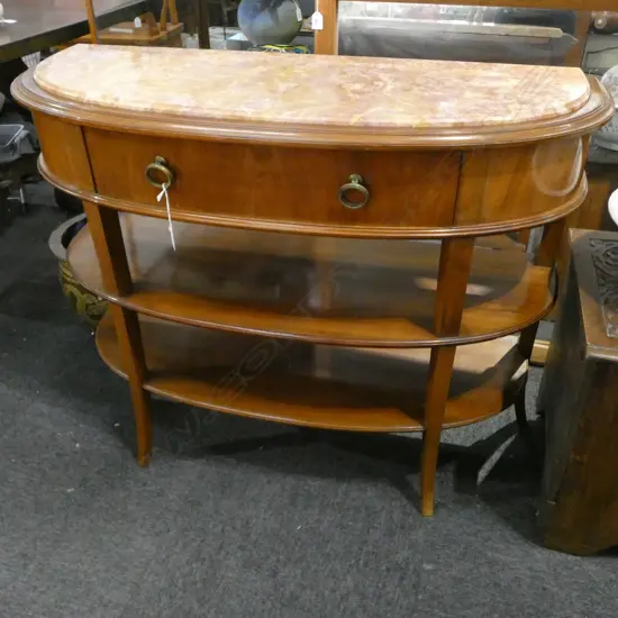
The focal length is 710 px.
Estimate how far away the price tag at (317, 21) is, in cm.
153.1
